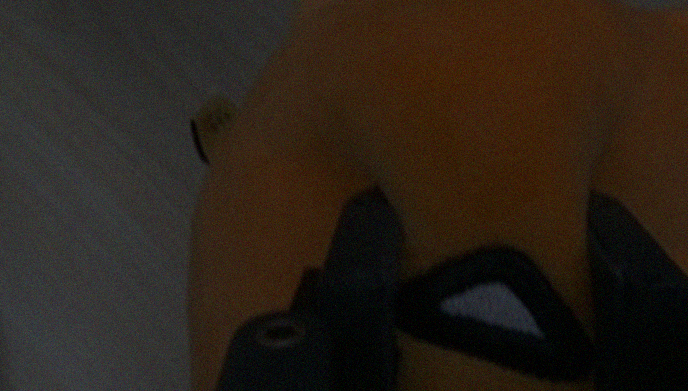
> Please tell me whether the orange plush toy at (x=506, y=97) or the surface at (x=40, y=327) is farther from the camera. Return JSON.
{"value": "surface at (x=40, y=327)"}
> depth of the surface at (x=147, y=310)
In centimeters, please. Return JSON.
{"value_cm": 20.4}
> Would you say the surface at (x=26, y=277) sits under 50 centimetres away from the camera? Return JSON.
{"value": true}
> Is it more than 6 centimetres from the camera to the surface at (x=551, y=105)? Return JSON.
{"value": true}
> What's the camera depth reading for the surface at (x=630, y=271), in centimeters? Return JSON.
{"value_cm": 7.1}
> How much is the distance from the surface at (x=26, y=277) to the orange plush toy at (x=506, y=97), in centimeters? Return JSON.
{"value_cm": 18.3}
